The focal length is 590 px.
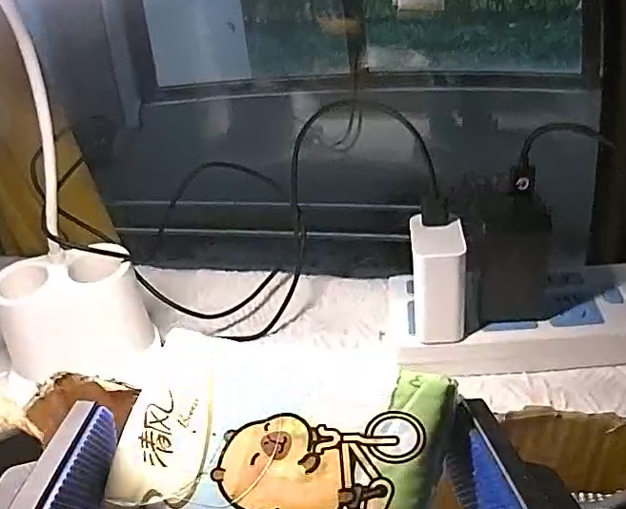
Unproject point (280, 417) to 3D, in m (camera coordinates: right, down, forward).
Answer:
(-0.006, 0.031, 0.108)

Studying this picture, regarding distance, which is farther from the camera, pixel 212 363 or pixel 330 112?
pixel 330 112

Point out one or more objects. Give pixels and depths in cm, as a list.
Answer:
- power strip [555,315]: 32.2 cm
- desk lamp [73,315]: 31.9 cm
- tissue pack [290,485]: 10.0 cm

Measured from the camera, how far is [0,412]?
6.20 inches

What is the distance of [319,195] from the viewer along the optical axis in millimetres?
498

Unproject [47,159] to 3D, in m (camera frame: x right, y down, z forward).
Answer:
(-0.148, -0.053, 0.301)

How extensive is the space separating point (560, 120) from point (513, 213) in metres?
0.186

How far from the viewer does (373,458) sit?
101 mm

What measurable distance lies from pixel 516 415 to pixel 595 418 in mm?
32

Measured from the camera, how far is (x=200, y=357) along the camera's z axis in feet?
0.392

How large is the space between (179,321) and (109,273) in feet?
0.224

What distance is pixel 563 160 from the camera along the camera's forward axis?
449 mm

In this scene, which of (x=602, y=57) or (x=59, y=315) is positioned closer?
(x=59, y=315)

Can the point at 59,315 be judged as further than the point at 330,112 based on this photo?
No

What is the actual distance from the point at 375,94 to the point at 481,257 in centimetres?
20.9

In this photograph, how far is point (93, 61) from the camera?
450 millimetres

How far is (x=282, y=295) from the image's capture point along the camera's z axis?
407mm

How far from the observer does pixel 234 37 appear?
1.490 feet
